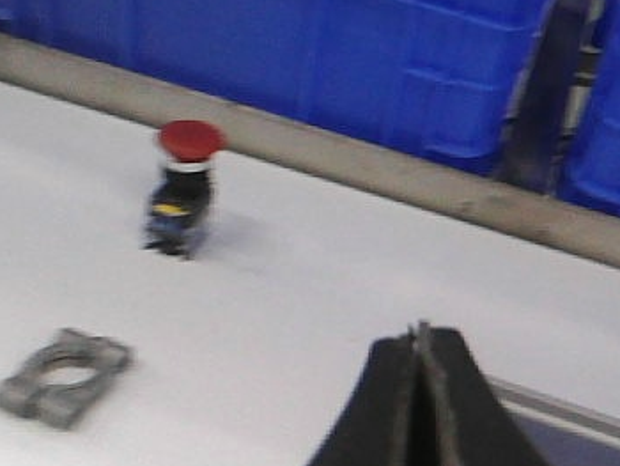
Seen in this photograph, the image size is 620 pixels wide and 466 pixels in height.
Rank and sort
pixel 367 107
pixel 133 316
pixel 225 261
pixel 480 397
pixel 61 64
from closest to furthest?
pixel 480 397 → pixel 133 316 → pixel 225 261 → pixel 367 107 → pixel 61 64

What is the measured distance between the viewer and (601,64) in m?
0.526

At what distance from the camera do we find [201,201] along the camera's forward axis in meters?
0.509

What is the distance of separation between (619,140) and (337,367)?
22.6cm

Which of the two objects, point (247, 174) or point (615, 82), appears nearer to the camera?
point (615, 82)

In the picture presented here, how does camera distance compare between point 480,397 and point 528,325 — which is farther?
point 528,325

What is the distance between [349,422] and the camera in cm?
9.2

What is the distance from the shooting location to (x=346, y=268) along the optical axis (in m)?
0.534

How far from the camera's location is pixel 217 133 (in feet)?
1.638

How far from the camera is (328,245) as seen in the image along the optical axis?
0.549 meters

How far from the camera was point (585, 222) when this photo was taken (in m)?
0.556

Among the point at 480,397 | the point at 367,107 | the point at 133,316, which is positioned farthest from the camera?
the point at 367,107

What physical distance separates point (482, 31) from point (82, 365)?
288 mm

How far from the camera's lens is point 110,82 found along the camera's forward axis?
0.631 m

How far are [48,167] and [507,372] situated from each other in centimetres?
32.1

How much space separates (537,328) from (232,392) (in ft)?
0.602

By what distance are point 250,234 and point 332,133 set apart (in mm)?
95

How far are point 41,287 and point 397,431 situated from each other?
0.434 metres

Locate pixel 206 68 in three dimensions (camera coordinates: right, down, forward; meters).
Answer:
(-0.071, -0.113, 0.602)

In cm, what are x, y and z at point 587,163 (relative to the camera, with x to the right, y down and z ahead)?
(17.9, -4.4, 54.5)

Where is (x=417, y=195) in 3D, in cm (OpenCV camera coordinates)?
(7.3, -2.5, 59.0)

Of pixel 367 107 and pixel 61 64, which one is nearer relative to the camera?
pixel 367 107

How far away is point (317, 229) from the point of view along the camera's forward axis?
1.843ft
